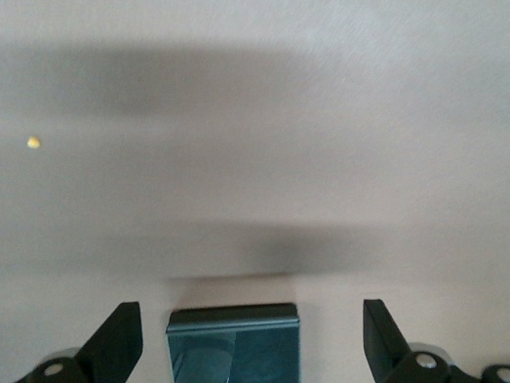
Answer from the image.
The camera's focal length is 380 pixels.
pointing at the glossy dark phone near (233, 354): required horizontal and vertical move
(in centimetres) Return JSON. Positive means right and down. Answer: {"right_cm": -1, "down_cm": 5}
